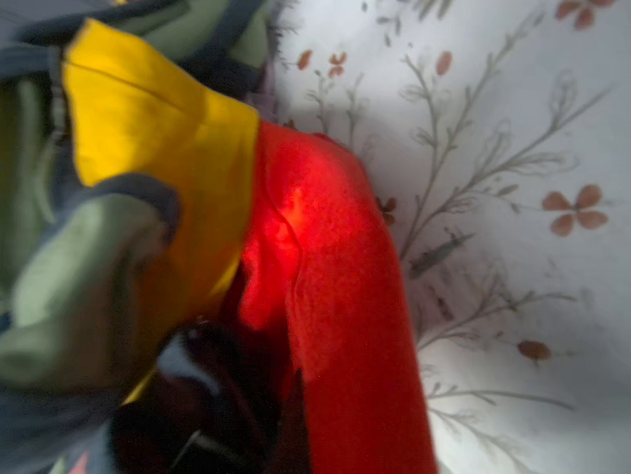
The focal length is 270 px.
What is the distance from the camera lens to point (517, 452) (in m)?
0.09

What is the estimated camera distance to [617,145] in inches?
2.73

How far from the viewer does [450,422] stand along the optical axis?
103 millimetres

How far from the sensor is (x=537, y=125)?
0.08 meters

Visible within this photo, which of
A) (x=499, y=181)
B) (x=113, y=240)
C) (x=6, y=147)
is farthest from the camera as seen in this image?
(x=6, y=147)

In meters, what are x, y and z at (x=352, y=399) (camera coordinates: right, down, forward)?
(0.010, 0.040, 0.070)

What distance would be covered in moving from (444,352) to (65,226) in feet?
0.42

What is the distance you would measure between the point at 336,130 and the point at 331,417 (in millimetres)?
116

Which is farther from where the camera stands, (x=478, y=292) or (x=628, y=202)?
(x=478, y=292)

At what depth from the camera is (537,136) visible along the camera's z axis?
0.08 m

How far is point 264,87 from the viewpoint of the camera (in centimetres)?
17.2

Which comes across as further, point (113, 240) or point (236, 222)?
point (236, 222)

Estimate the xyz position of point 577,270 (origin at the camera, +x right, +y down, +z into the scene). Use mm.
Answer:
(76, 9, 76)

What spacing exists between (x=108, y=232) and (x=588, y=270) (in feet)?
0.43

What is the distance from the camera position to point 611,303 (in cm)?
7.2

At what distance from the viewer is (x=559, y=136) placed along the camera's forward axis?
7.7 cm

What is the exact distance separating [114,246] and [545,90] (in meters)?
0.13
